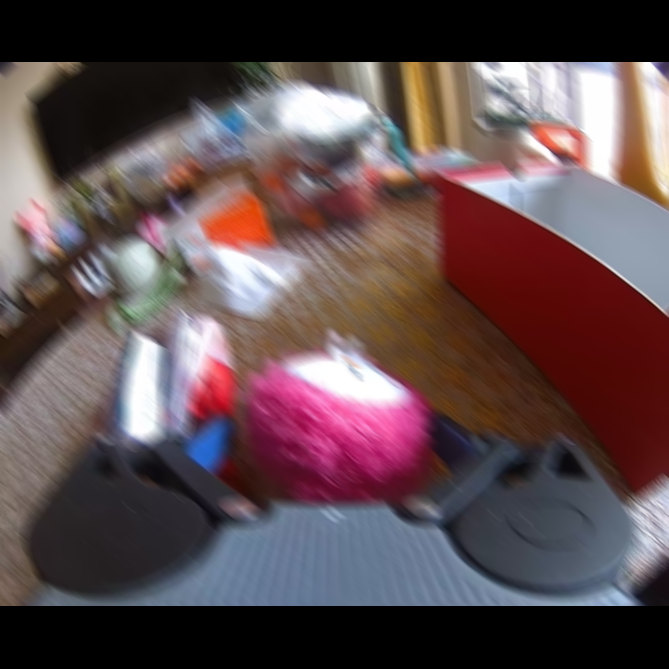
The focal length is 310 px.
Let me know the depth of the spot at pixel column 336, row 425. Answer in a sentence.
The camera is separated from the spot at pixel column 336, row 425 by 4.8 inches.
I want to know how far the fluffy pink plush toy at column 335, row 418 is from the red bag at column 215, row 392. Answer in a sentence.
The vector from the fluffy pink plush toy at column 335, row 418 to the red bag at column 215, row 392 has a length of 3.2 inches.
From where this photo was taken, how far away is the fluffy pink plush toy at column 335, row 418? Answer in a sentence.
Looking through the camera, the fluffy pink plush toy at column 335, row 418 is about 4.9 inches away.
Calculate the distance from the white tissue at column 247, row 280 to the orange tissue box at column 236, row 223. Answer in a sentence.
The white tissue at column 247, row 280 and the orange tissue box at column 236, row 223 sit about 4.4 inches from each other.
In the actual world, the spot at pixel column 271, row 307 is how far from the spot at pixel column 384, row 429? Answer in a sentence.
The spot at pixel column 271, row 307 and the spot at pixel column 384, row 429 sit about 9.1 inches from each other.
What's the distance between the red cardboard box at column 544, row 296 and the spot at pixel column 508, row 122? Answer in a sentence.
The distance of the red cardboard box at column 544, row 296 from the spot at pixel column 508, row 122 is about 17.1 inches.
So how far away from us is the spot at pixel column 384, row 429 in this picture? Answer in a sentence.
The spot at pixel column 384, row 429 is at a depth of 4.9 inches.
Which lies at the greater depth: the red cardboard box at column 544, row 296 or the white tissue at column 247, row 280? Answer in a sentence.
Comparing how far the red cardboard box at column 544, row 296 and the white tissue at column 247, row 280 are from the camera, the farther is the white tissue.
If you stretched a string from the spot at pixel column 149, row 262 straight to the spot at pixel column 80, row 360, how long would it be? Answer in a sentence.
Taking depth into account, the spot at pixel column 149, row 262 and the spot at pixel column 80, row 360 are 7.0 inches apart.
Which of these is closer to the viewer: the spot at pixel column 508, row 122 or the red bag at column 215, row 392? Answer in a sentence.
Comparing the spot at pixel column 508, row 122 with the red bag at column 215, row 392, the nearer to the camera is the red bag at column 215, row 392.
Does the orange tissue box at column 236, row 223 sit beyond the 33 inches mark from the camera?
no
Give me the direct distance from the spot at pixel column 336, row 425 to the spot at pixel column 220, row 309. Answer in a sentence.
The spot at pixel column 220, row 309 lies at a distance from the spot at pixel column 336, row 425 of about 10.5 inches.
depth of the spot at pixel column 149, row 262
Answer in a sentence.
The spot at pixel column 149, row 262 sits 15.0 inches from the camera.
